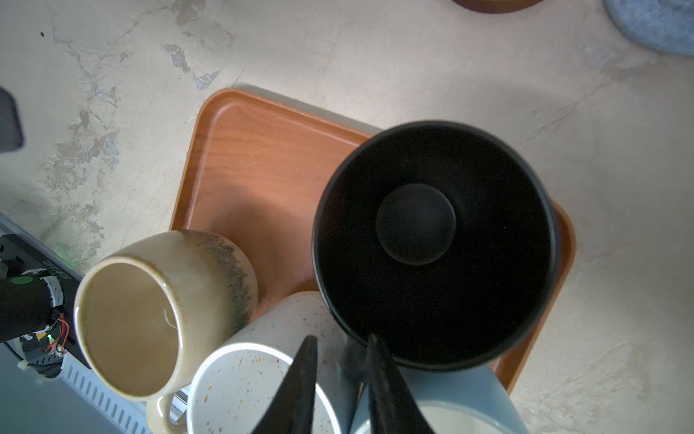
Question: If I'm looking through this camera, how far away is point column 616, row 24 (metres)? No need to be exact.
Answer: Approximately 0.16m.

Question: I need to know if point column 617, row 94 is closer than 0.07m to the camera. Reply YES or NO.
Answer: NO.

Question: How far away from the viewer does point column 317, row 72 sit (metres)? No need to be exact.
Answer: Approximately 0.21m.

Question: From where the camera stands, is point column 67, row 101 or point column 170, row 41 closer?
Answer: Point column 170, row 41.

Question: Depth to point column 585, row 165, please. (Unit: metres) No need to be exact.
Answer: Approximately 0.16m.

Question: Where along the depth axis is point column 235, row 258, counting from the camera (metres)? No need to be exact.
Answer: Approximately 0.19m.

